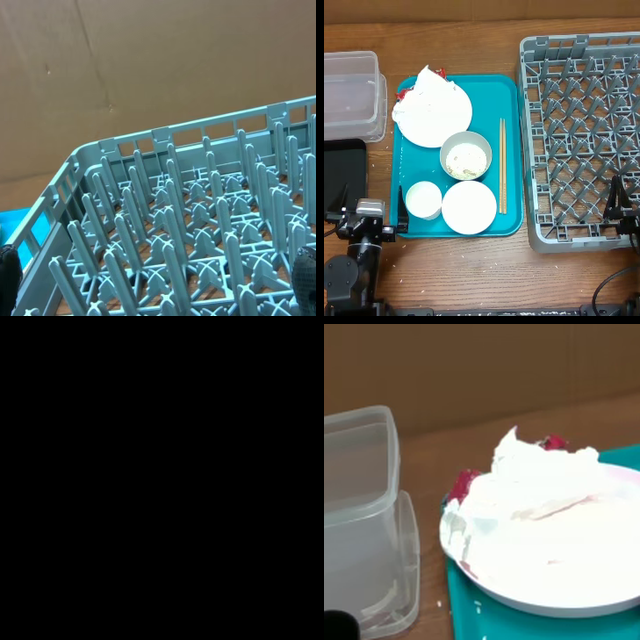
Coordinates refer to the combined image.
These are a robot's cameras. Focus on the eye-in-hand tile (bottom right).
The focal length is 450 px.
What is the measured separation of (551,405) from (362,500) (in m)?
0.299

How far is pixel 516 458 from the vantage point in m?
0.405

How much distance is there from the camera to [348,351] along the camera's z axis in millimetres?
553

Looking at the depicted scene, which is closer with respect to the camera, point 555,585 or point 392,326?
point 555,585

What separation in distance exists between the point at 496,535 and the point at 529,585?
5.4 centimetres

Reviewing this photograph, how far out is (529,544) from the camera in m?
0.368

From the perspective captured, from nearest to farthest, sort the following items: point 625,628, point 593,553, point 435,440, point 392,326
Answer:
point 625,628, point 593,553, point 392,326, point 435,440

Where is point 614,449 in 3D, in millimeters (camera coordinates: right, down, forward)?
(129, -32, 464)

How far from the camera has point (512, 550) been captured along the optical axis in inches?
14.30

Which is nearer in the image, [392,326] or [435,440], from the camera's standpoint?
[392,326]

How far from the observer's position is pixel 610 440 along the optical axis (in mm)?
524

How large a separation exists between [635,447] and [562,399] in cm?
18.3

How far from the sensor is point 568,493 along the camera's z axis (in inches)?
15.85

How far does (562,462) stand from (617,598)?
0.476ft

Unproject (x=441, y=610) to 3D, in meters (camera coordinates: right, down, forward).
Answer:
(-0.031, 0.095, 0.332)

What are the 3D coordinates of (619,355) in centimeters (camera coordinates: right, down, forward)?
(17.5, -16.3, 60.5)

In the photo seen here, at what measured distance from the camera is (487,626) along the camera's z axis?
1.017 feet

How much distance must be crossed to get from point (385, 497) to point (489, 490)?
0.352ft

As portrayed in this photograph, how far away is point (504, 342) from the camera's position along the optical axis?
57.5 centimetres

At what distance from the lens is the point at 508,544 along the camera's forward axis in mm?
368

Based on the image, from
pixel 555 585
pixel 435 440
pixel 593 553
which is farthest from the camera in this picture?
pixel 435 440

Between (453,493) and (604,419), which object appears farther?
(604,419)

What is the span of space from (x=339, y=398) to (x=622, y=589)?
1.405 ft
